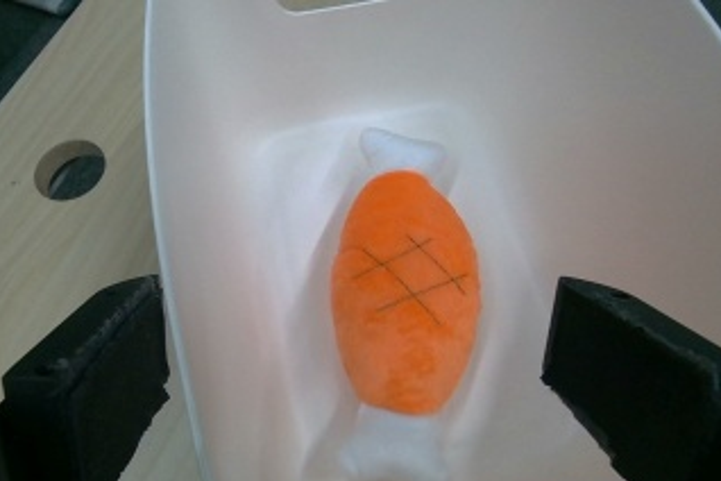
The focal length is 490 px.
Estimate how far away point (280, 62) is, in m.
0.288
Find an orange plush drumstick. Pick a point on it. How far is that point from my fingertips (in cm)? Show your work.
Where the fingertips would meet: at (355, 305), depth ~ 11.4 cm
Orange plush drumstick: at (404, 266), depth ~ 23.3 cm
Forward = object depth - fingertip depth = 23.3 - 11.4 = 11.9 cm
Right of the fingertips ~ 3.4 cm
Down from the fingertips ~ -1.0 cm
Straight-line distance = sqrt(forward**2 + right**2 + down**2) = sqrt(11.9**2 + 3.4**2 + (-1.0)**2) = 12.4 cm
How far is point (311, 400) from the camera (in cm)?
26.6
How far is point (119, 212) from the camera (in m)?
0.322
